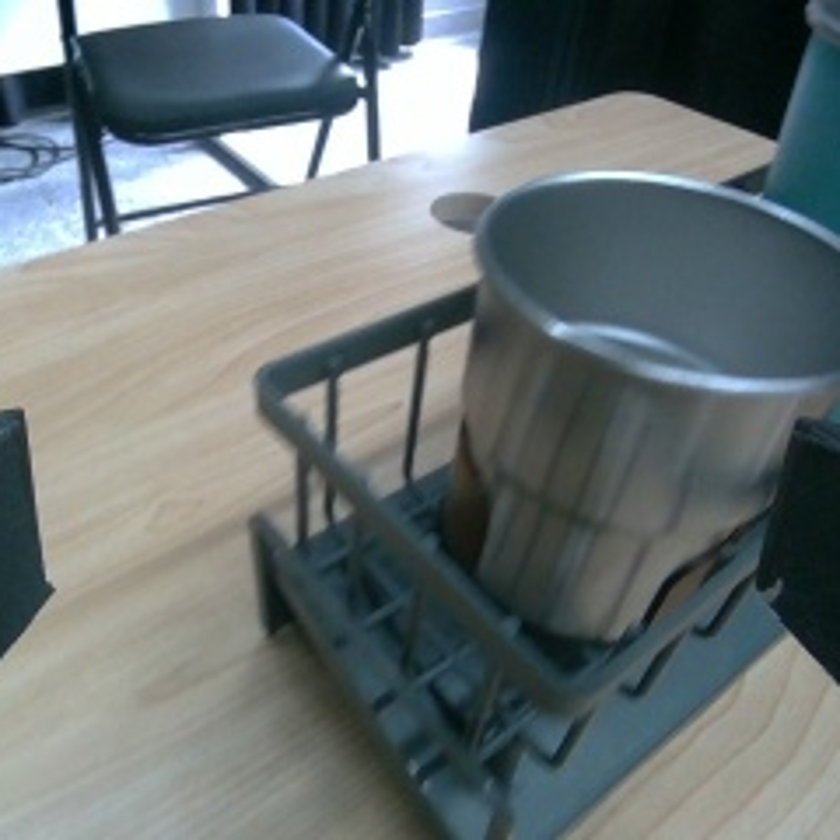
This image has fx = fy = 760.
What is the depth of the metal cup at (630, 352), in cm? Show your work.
Actual span ≈ 9.4 cm
Edge pixels: (487, 529), (754, 201)
Span in pixels = √((754 − 487)² + (529 − 201)²) = 423 px
Distance from the camera = focal length × actual span ÷ span in pixels = 760 × 9.4 ÷ 423 = 16.9 cm
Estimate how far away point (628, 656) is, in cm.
11.9
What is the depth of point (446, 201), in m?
0.443
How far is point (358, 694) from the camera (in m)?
0.186
